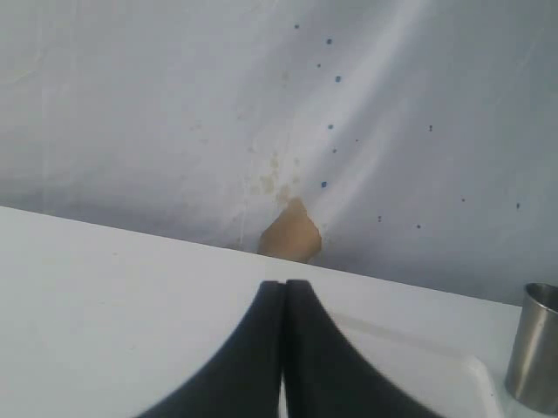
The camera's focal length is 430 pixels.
> Check the photo: how much farther is the spot at pixel (302, 91) than the steel tumbler at pixel (534, 344)? (in centimeters) Leave out the unit.
28.7
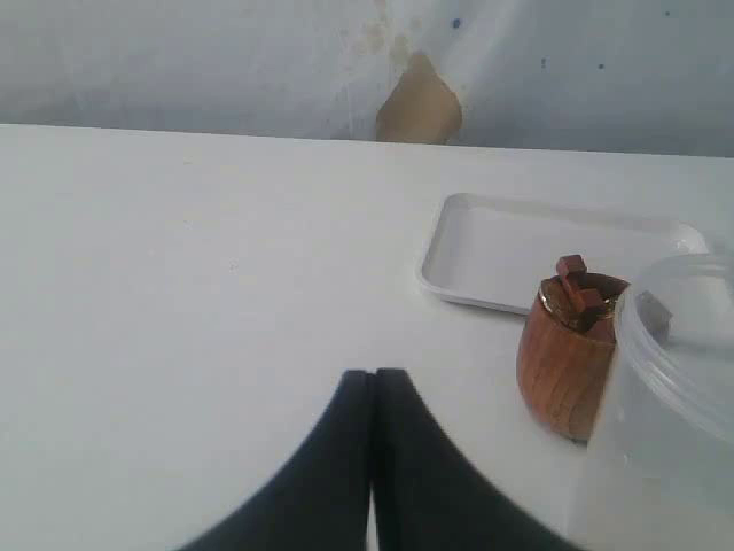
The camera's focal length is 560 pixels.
> Check the photo: how much farther is the tray at pixel (528, 251) than the spot at pixel (580, 327)? (in centimeters) Leave out the unit.
19.2
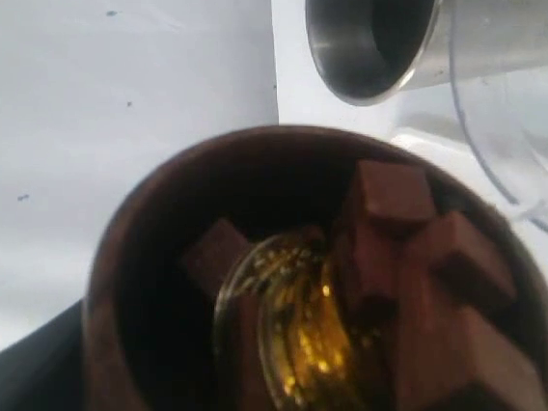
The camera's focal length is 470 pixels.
> Check the photo: how much farther is the spot at pixel (278, 114) than the spot at pixel (337, 377)? (in centimeters) Leave out the unit.
50.2
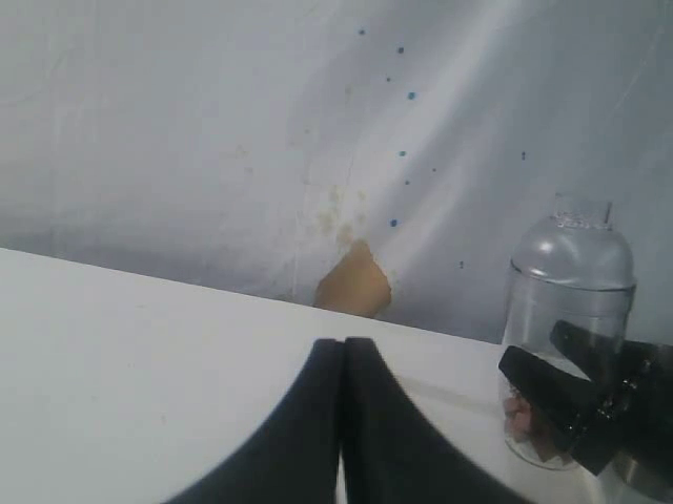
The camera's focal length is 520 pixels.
> Check the photo: how much farther is the spot at pixel (135, 148) than the spot at pixel (596, 273)? (in centimeters) Leave out the unit.
32.3
